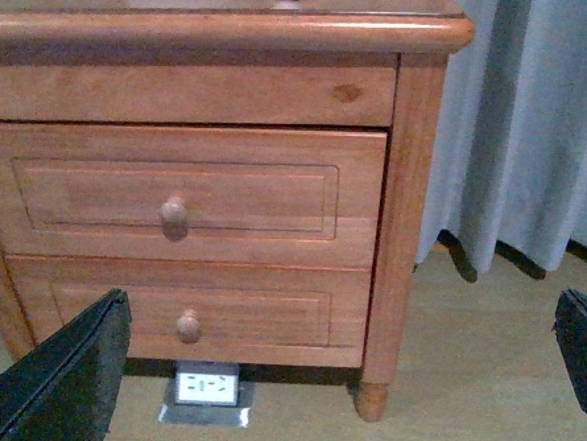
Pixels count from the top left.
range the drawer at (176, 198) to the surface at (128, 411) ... 365 mm
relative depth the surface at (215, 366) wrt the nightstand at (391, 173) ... 243 mm
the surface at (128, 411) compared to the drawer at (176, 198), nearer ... The drawer at (176, 198)
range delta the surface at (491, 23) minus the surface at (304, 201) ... 234 mm
